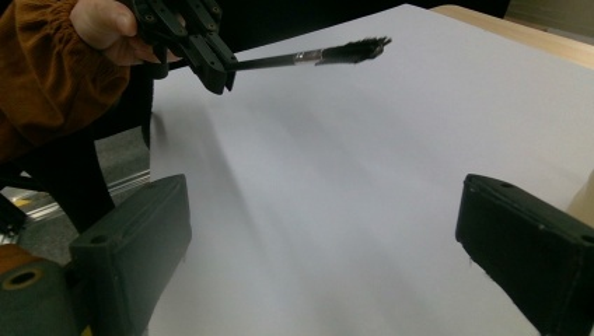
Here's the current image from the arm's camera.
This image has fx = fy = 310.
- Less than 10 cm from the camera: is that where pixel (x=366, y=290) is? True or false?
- False.
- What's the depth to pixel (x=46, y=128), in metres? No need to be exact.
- Around 0.32 m.
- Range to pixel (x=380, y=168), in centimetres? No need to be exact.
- Around 28 cm.
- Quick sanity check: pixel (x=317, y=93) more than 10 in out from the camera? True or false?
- True.
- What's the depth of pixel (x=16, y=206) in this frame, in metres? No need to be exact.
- Around 1.23 m.
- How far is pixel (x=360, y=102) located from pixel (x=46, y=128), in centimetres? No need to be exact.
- Around 35 cm.
